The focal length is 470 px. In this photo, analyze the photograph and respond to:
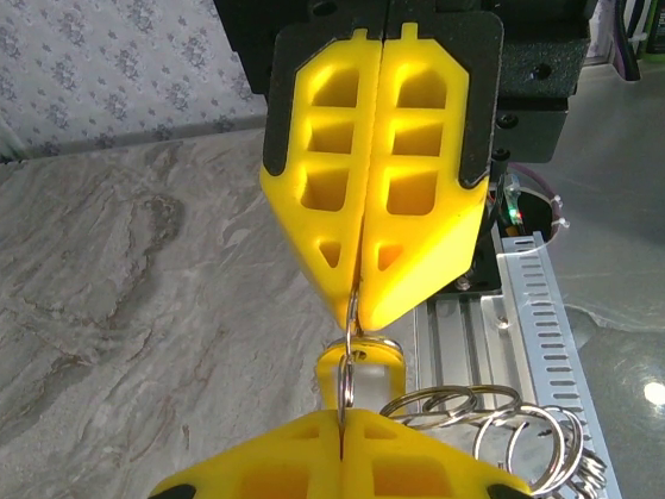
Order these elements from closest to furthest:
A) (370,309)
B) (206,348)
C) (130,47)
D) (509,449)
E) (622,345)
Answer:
1. (370,309)
2. (509,449)
3. (622,345)
4. (206,348)
5. (130,47)

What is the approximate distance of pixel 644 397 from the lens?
0.342 meters

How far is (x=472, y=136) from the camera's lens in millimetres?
98

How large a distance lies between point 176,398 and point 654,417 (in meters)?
0.385

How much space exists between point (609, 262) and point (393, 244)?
0.410 meters

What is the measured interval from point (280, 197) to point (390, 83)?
35mm

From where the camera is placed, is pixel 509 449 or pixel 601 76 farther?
pixel 601 76

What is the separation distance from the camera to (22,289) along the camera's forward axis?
56.2cm

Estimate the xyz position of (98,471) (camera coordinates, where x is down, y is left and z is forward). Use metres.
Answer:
(0.186, 0.197, 0.384)

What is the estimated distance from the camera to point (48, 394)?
44.7 centimetres

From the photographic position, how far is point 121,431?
1.328 feet

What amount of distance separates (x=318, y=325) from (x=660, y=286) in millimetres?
304

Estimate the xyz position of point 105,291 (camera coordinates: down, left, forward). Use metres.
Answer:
(0.048, 0.261, 0.532)

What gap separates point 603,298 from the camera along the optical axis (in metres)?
0.404

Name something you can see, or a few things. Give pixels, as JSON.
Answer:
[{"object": "keys", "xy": [381, 354]}]

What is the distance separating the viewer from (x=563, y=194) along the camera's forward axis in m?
0.498

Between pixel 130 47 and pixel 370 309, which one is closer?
pixel 370 309

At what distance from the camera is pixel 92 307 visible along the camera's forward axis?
51.7cm
